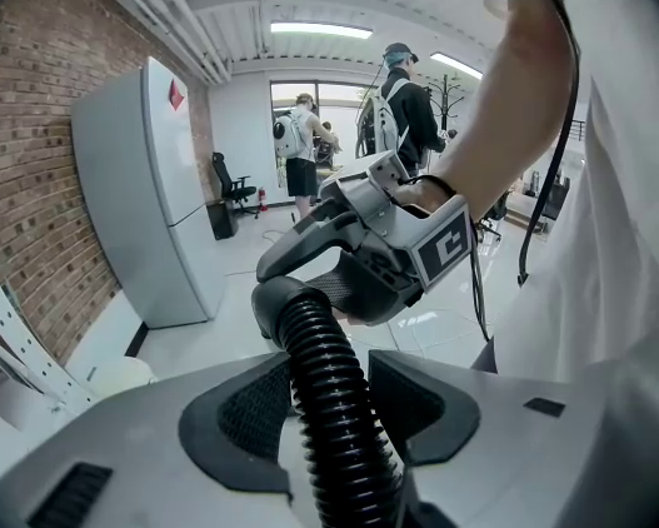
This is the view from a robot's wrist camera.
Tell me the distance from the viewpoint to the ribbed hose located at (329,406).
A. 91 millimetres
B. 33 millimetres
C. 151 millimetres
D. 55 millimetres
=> A
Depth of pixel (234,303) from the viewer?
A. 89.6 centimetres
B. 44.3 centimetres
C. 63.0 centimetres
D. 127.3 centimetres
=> D
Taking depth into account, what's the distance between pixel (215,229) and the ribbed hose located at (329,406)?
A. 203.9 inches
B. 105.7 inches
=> B
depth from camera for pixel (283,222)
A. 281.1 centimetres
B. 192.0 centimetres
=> A
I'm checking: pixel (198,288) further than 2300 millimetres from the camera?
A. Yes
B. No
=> B
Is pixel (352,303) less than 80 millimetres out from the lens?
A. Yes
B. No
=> B
